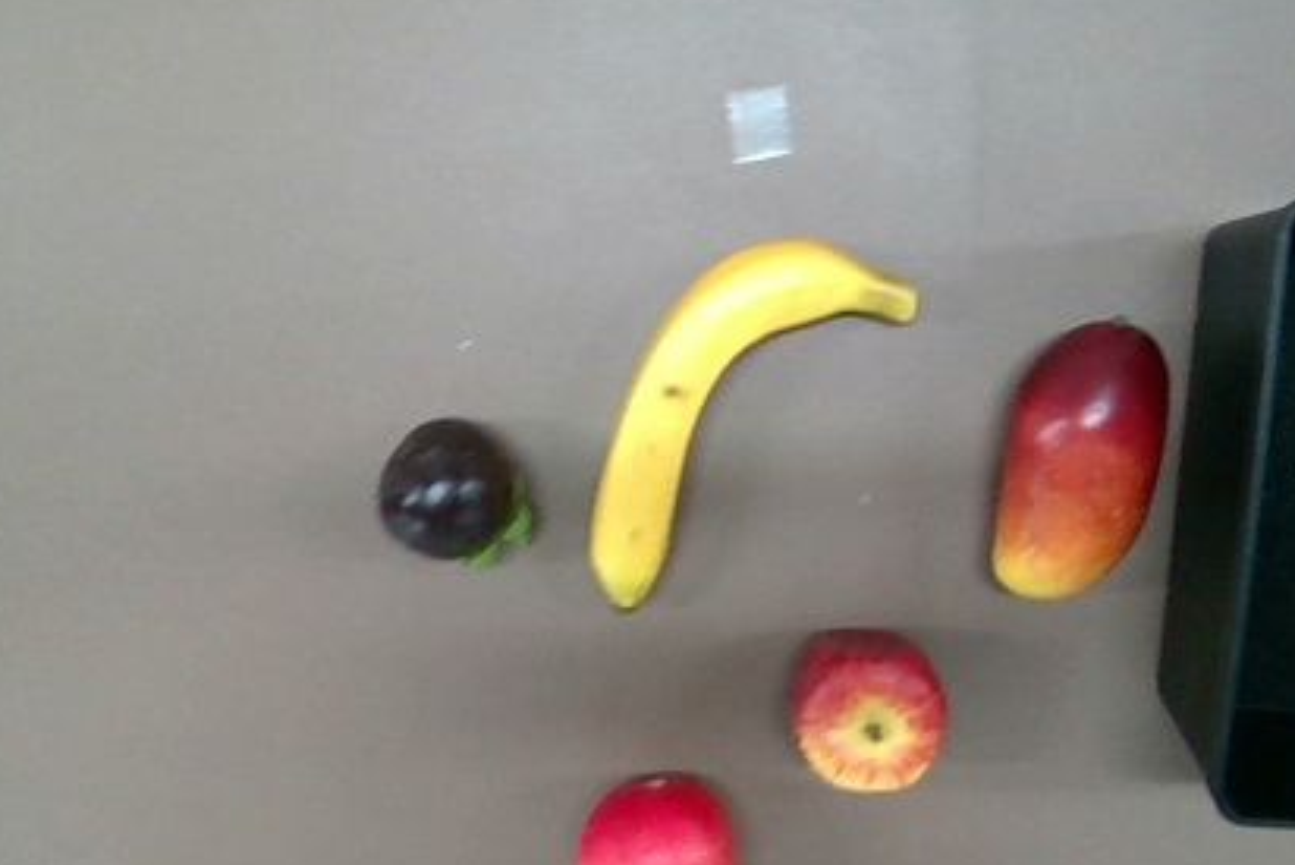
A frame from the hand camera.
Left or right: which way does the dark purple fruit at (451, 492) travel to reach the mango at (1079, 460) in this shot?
right
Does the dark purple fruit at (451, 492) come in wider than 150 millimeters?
no
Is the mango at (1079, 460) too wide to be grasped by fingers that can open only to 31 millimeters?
yes
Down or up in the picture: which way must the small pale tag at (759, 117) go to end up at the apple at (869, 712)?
down
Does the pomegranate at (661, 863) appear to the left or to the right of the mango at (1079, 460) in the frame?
left
